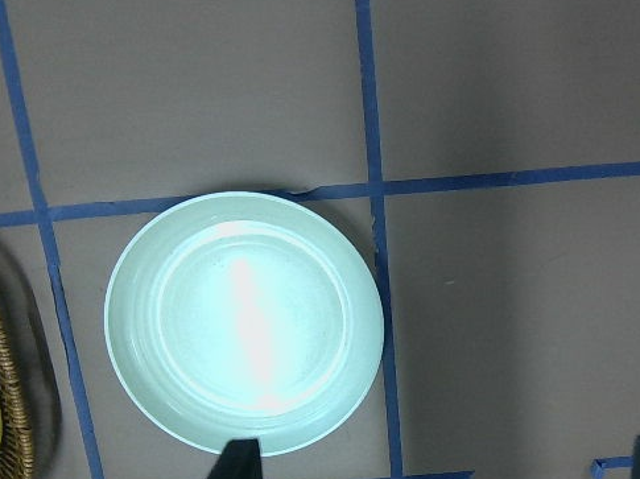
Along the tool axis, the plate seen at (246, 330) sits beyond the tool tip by 29.5 centimetres.
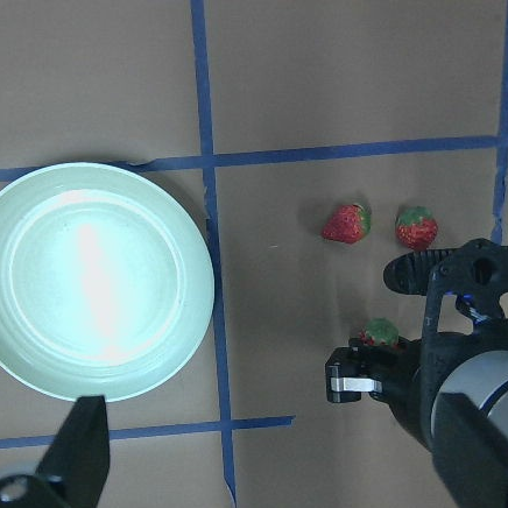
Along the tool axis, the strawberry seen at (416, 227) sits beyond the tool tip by 28.0 centimetres.
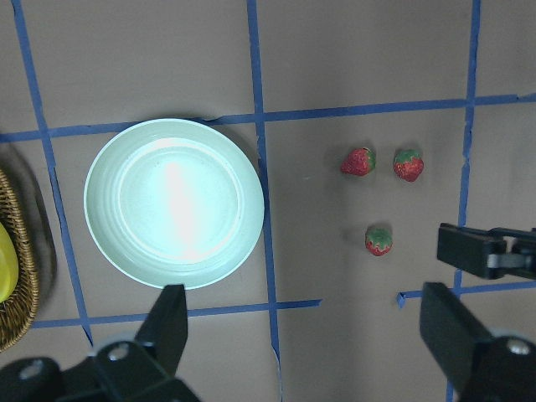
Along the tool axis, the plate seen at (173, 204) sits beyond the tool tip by 28.9 centimetres.
